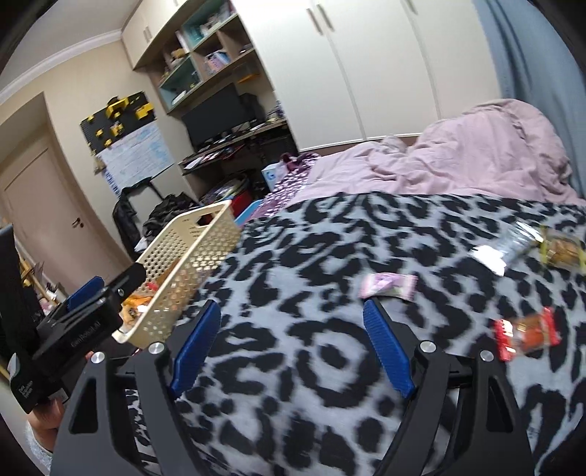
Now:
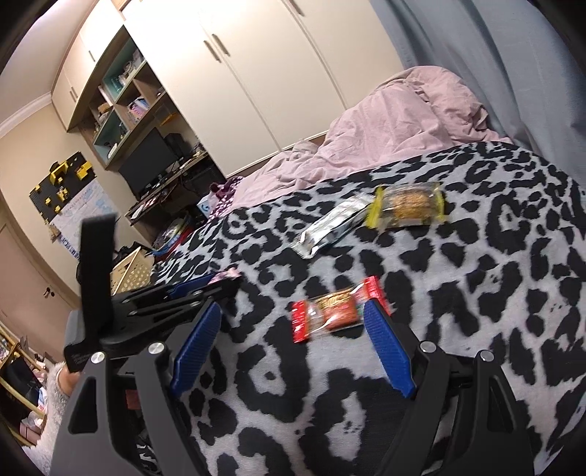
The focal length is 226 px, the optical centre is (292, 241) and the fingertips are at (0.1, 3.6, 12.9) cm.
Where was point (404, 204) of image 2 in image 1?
[566, 250]
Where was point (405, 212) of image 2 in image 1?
[564, 257]
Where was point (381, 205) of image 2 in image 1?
[548, 244]
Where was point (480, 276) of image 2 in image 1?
out of view
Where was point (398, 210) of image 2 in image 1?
[560, 254]
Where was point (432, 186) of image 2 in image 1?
[575, 239]
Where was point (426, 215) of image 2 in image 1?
[574, 263]
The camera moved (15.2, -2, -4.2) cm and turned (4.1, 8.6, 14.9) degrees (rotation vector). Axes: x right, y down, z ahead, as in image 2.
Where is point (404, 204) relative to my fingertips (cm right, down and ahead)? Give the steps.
Match in image 1: (566, 250)
Lens distortion: too large to triangulate
Depth ≈ 17.0 cm
Right of the camera ≈ 9.4 cm
Down from the camera ≈ -3.1 cm
Offset = (right, down, depth) − fingertips = (9.4, -3.1, 17.0) − (0.1, 3.6, 12.9) = (9.3, -6.7, 4.1) cm
Would the fingertips close on that exact spot? no
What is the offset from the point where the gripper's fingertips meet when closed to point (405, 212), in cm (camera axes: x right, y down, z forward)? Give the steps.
Match in image 1: (564, 257)
Lens distortion: too large to triangulate
Depth ≈ 17.2 cm
Right of the camera ≈ 9.5 cm
Down from the camera ≈ -2.4 cm
Offset = (right, down, depth) − fingertips = (9.5, -2.4, 17.2) − (0.1, 3.6, 12.9) = (9.4, -6.0, 4.3) cm
Would the fingertips close on that exact spot? no
